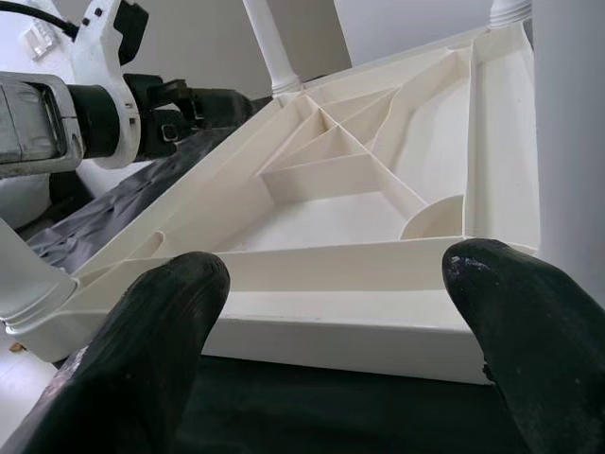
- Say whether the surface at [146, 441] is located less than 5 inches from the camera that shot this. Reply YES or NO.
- YES.
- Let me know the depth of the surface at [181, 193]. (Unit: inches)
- 12.5 inches.
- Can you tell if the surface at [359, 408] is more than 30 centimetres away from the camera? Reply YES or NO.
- NO.
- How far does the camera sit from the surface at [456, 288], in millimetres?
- 92 millimetres.
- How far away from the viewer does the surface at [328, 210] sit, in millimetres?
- 284 millimetres.
